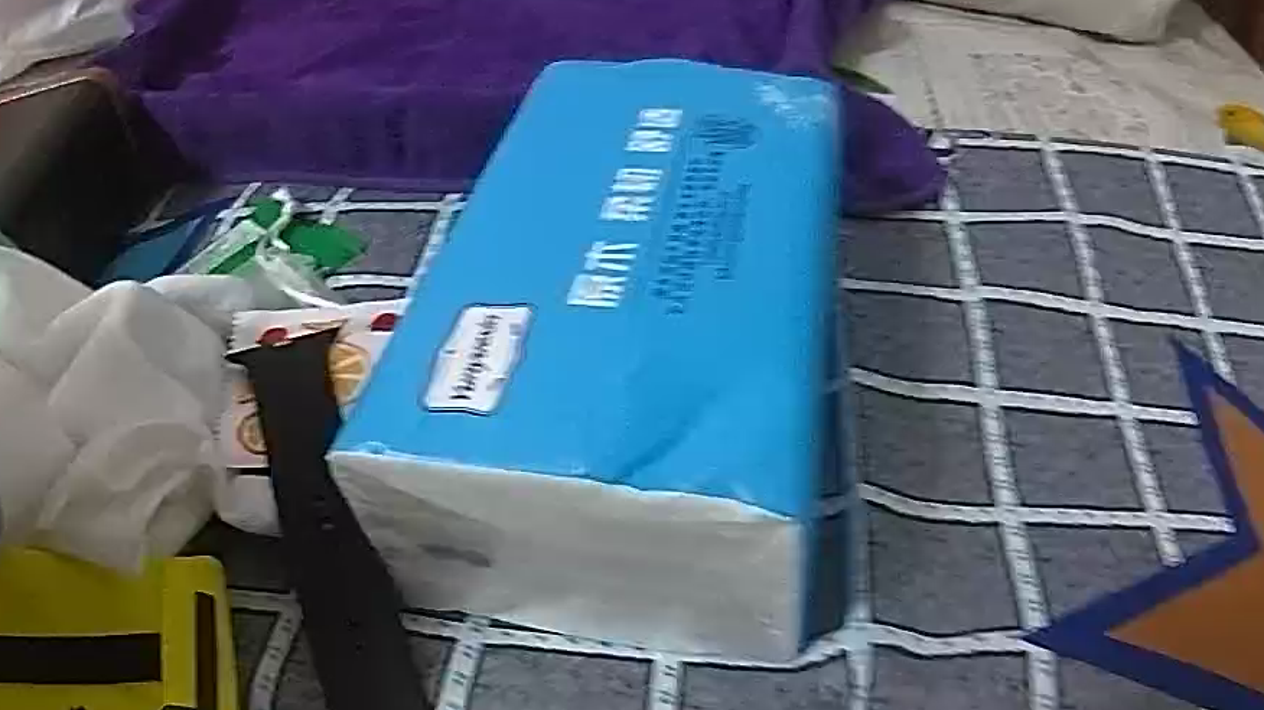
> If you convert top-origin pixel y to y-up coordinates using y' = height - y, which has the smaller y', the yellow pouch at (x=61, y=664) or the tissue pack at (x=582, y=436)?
The yellow pouch.
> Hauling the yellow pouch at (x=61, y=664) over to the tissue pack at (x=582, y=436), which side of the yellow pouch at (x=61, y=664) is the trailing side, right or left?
Left.
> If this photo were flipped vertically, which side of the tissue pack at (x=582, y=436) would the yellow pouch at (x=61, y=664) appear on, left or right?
Left.
